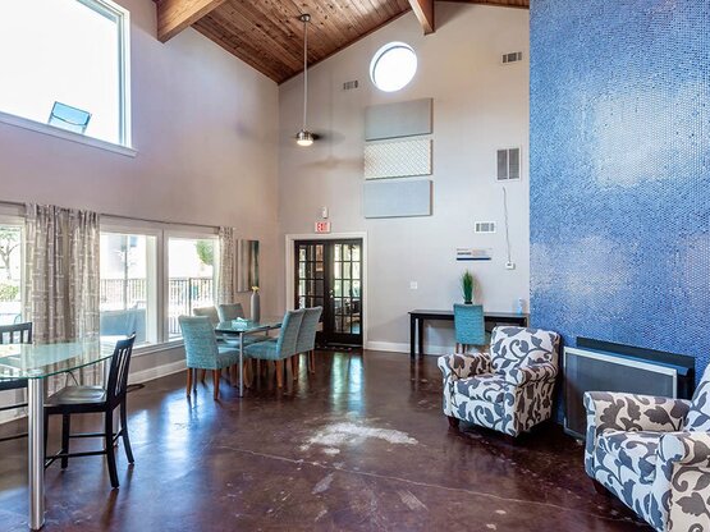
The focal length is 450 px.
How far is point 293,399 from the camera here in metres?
4.81

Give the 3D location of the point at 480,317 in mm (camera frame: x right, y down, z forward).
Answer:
(1755, 725, 6301)

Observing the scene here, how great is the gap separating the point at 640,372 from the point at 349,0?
627cm

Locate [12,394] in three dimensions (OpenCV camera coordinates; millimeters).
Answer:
(-3240, 1215, 4232)

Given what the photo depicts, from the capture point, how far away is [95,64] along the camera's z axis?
521 centimetres

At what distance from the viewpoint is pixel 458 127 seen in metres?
7.11

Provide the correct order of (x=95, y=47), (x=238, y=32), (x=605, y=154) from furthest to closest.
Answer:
(x=238, y=32), (x=95, y=47), (x=605, y=154)

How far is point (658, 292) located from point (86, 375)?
537 cm

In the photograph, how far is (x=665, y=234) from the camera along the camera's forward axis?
304 cm

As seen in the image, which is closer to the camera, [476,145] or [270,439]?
[270,439]

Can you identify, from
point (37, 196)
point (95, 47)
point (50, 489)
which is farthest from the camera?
point (95, 47)

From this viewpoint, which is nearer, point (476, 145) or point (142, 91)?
point (142, 91)

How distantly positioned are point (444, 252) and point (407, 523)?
5146mm

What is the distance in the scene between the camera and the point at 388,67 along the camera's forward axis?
25.5 ft

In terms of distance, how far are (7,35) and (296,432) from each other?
15.2 feet

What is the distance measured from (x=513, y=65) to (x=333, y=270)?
4365 mm

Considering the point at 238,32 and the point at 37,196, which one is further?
the point at 238,32

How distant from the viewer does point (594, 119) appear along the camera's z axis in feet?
12.0

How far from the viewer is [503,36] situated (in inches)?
269

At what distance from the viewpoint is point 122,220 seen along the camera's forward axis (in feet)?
17.7

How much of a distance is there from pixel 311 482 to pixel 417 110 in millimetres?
6032

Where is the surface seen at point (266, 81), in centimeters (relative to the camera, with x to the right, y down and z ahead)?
(-158, -331, 805)

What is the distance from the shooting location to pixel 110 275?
17.6 ft
